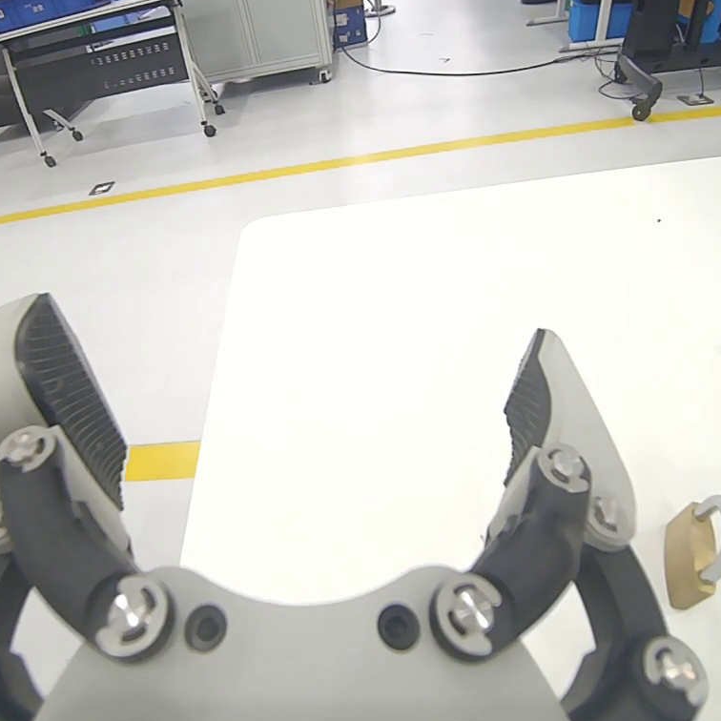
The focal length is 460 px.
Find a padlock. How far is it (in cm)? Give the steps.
Pixel: (699, 552)
Opposite edges: (702, 502), (702, 601)
Span in pixels = 601 - 502 = 99 px
True span ≈ 4.6 cm
Distance from the camera = focal length × true span / span in pixels = 460 × 4.6 / 99 = 21.4 cm
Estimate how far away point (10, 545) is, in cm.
7.6
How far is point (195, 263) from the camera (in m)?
1.653
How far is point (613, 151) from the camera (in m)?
1.770
